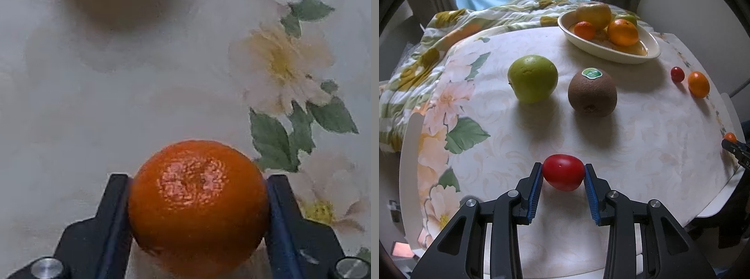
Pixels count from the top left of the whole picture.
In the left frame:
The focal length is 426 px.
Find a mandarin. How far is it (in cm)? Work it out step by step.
Location: (198, 211)
Edge pixels: (129, 209), (269, 209)
Span in the image = 269 - 129 = 140 px
Real span ≈ 3.5 cm
Distance from the camera = focal length × real span / span in the image = 426 × 3.5 / 140 = 10.7 cm
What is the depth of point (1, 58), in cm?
16.1
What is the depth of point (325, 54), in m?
0.153
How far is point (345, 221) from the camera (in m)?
0.124
